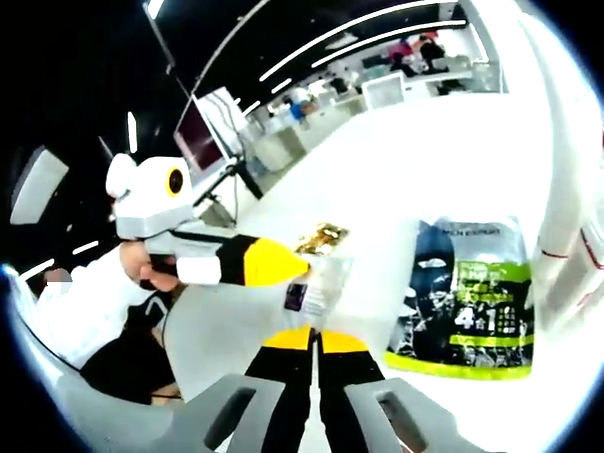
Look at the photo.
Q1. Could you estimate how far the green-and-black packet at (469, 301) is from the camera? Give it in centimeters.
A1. 11.3 cm.

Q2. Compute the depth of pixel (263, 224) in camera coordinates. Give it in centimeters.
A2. 40.5 cm.

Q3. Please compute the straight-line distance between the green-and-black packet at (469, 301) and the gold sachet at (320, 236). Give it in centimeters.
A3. 20.2 cm.

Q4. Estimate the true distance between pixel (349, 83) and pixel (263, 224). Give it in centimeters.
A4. 388.2 cm.

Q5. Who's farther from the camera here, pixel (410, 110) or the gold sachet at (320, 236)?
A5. Pixel (410, 110).

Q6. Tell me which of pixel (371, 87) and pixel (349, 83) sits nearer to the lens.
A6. Pixel (371, 87).

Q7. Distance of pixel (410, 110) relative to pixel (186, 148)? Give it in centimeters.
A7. 84.4 cm.

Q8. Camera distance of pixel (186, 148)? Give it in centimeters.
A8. 59.6 cm.

